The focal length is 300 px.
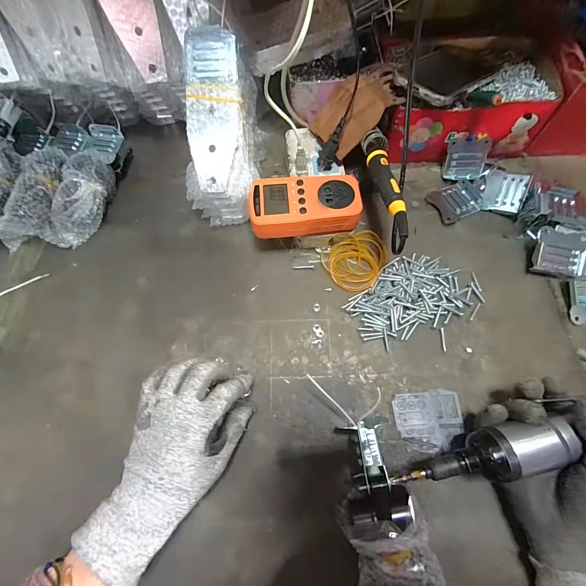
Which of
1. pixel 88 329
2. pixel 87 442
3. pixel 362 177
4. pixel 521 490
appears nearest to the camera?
pixel 521 490

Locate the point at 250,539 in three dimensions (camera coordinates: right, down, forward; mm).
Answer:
(-40, 227, 280)

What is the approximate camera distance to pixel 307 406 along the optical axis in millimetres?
327

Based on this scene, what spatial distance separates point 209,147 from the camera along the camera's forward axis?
350 millimetres

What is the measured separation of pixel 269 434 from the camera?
0.315 meters

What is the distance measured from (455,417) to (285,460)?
18.0 cm

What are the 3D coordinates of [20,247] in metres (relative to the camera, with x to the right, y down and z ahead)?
(-0.369, -0.061, 0.412)

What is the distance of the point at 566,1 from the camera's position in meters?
0.409

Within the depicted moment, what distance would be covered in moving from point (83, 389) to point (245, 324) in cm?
19.0

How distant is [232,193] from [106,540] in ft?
1.119

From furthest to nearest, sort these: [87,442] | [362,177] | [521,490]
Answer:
[362,177] > [87,442] > [521,490]

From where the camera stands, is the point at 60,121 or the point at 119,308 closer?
the point at 119,308

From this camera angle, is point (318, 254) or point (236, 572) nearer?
point (236, 572)

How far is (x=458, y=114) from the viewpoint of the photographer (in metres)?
0.379

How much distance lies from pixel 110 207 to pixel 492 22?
671mm

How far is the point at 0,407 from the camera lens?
1.093ft

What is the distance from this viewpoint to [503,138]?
0.412 m

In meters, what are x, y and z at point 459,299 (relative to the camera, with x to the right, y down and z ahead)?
(0.197, 0.007, 0.360)

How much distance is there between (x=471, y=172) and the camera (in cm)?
43.0

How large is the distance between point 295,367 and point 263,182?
0.219 meters

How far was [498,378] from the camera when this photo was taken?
0.325m

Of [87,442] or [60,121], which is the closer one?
[87,442]

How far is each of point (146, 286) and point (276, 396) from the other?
215 millimetres
